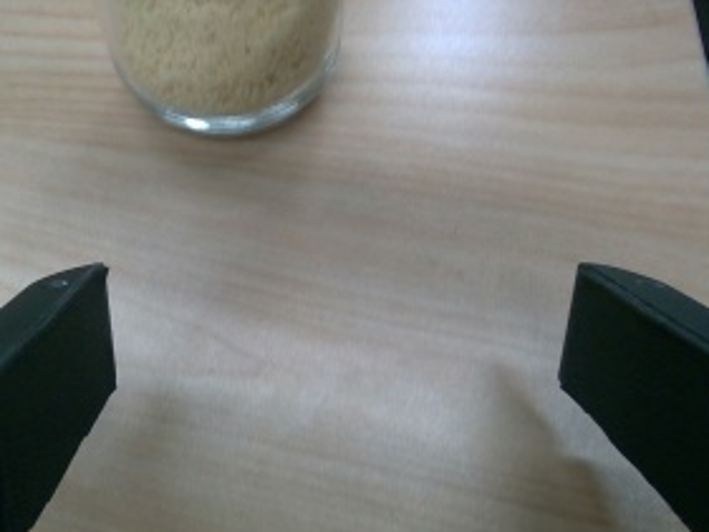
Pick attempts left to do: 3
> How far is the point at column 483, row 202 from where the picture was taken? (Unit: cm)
13.7 centimeters
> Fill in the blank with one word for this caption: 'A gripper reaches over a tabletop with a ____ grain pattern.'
Wood
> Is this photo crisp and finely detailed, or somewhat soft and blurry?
The photo is somewhat soft and blurry.
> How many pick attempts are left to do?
There are 3 pick attempts left to do.
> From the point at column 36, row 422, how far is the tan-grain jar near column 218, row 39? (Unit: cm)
8.8 centimeters
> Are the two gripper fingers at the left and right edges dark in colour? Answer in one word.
Yes
